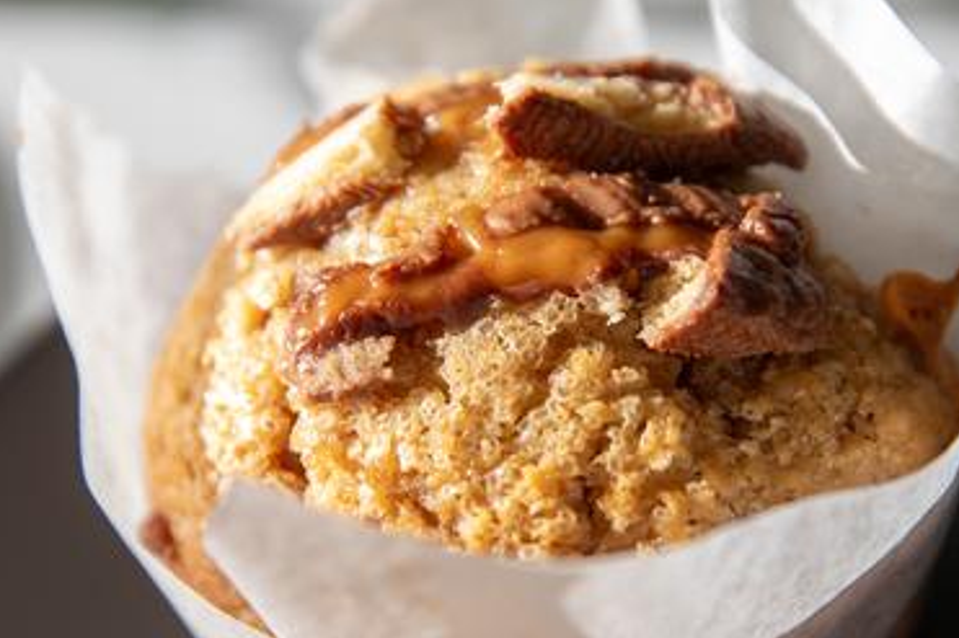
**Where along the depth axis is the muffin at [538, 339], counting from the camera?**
About 261 mm.

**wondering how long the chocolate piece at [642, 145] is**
About 29 mm.

